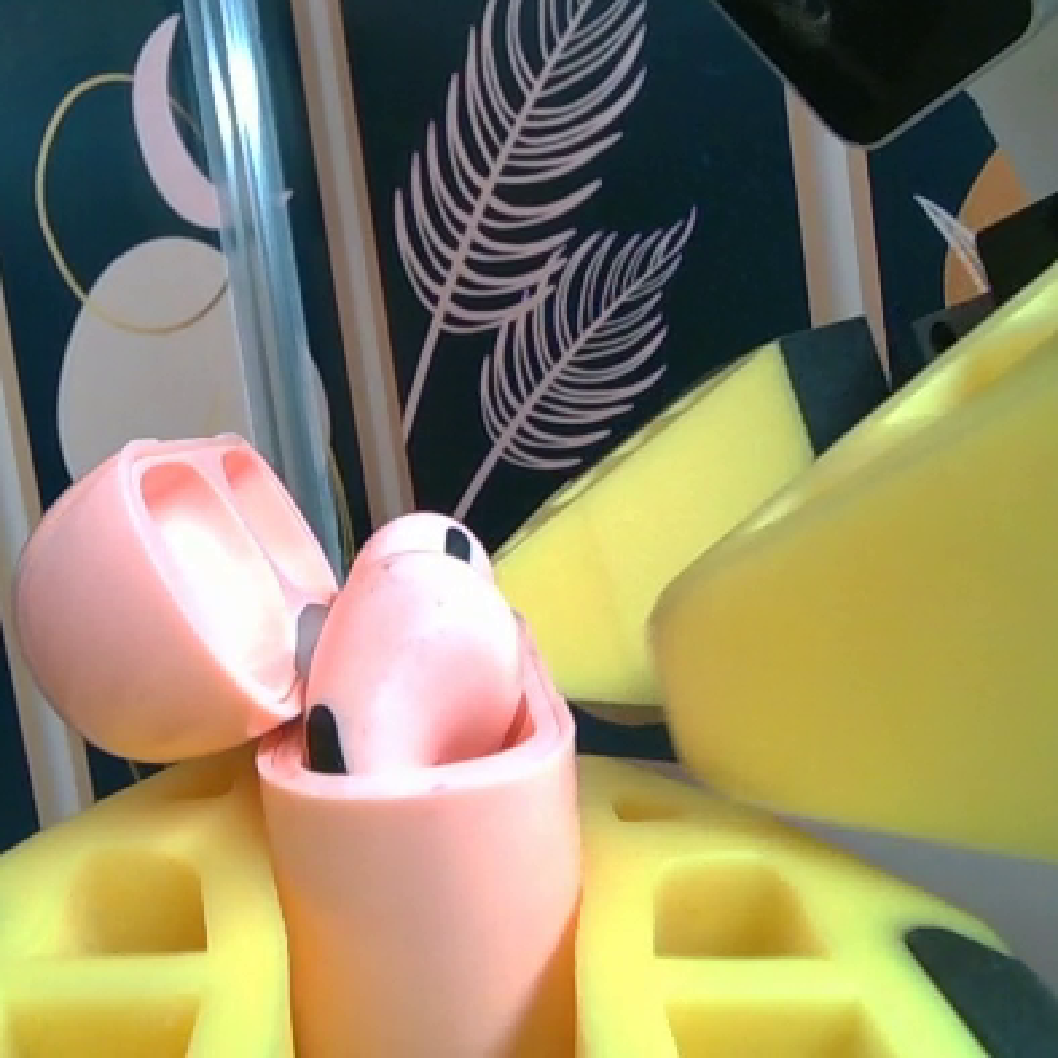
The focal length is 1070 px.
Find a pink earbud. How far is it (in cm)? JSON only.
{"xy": [414, 683], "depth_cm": 6.8}
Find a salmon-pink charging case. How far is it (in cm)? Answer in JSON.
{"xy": [170, 575], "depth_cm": 7.1}
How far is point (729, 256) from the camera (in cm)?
67.2
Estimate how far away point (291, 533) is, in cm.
9.4
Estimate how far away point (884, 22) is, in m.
0.14
